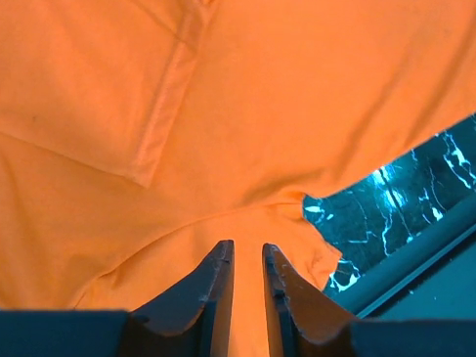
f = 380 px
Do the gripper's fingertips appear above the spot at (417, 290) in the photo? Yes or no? yes
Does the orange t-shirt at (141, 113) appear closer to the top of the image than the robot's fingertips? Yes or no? yes
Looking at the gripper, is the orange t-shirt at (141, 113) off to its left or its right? left
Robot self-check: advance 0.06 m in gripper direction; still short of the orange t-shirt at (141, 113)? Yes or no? yes
